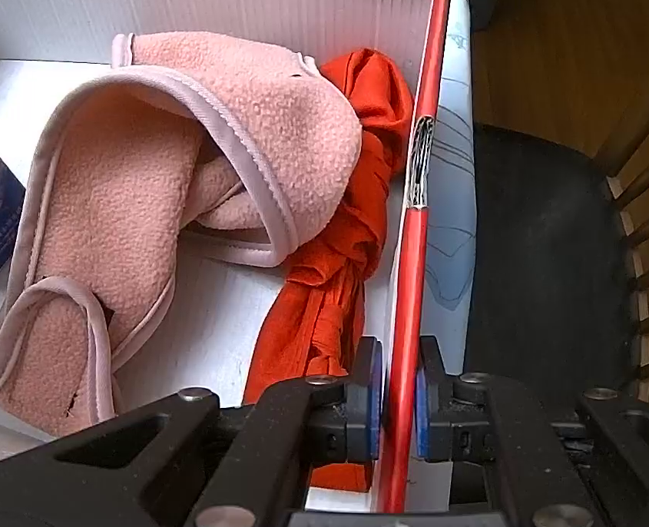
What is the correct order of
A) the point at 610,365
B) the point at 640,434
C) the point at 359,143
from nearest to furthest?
the point at 640,434 < the point at 359,143 < the point at 610,365

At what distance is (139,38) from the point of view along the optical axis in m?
0.262

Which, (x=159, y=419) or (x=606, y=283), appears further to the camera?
(x=606, y=283)

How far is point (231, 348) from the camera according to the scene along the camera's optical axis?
23.2 cm

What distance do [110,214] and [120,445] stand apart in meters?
0.129

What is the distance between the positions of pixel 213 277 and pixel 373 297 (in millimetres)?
69

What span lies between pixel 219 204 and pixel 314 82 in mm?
61

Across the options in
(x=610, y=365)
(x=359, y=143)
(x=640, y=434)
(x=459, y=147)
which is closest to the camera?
(x=640, y=434)

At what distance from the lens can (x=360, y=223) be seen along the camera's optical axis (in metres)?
0.208

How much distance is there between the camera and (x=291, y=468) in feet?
0.233

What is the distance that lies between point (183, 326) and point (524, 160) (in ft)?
1.792

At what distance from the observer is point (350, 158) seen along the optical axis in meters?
0.198

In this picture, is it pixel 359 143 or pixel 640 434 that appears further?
pixel 359 143

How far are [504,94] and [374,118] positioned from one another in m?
1.070

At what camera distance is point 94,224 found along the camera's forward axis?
18.8 centimetres

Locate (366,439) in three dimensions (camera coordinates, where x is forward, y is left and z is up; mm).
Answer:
(90, -6, -29)

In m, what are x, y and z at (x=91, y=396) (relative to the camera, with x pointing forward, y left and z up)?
(0.188, 0.083, -0.047)

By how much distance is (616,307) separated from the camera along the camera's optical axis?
0.590 meters

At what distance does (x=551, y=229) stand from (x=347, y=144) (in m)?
0.498

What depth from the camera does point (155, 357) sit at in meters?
0.230

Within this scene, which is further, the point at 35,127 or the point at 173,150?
the point at 35,127

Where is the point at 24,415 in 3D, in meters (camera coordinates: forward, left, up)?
(0.192, 0.115, -0.059)

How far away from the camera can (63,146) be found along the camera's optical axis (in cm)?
17.4
